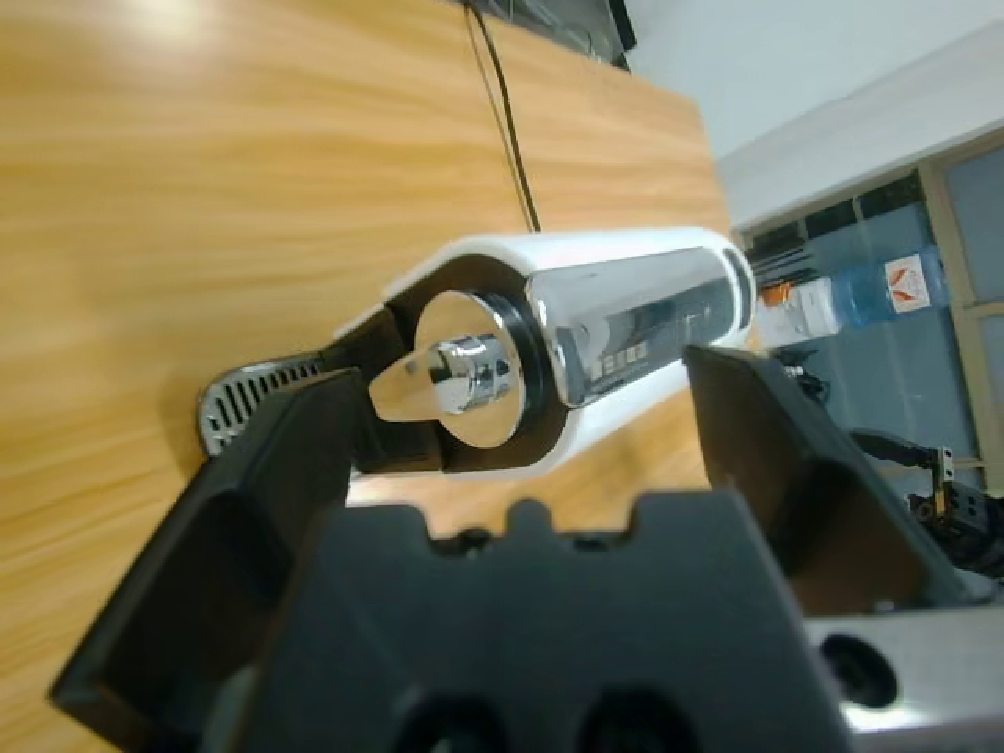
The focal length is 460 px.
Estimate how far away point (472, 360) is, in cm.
16.8
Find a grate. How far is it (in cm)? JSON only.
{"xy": [228, 403], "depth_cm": 25.2}
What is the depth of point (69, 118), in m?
0.239
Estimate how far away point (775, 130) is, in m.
2.059
